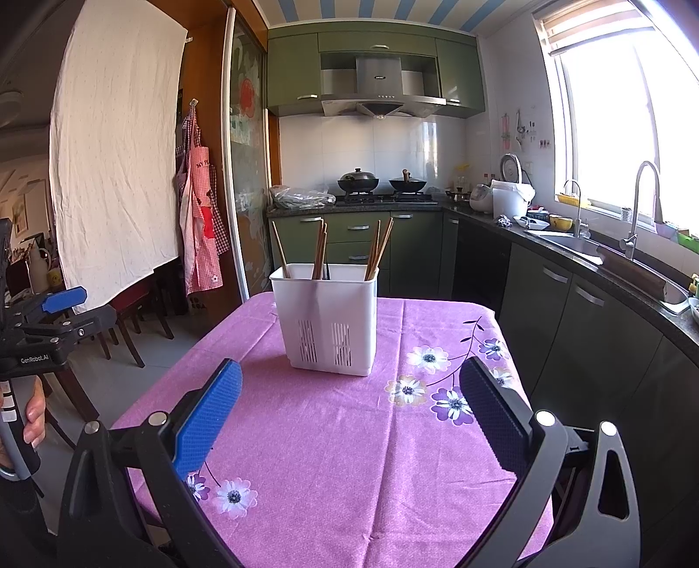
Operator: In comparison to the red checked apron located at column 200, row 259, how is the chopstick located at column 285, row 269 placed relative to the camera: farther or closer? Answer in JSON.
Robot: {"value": "closer"}
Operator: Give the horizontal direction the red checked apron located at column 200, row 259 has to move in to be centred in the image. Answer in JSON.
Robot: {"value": "right"}
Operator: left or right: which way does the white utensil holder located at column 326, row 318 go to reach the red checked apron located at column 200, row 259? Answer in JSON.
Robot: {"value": "left"}
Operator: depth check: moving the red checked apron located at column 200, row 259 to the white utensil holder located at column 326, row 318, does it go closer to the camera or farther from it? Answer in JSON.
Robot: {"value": "closer"}
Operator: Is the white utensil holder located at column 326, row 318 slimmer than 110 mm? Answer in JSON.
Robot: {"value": false}
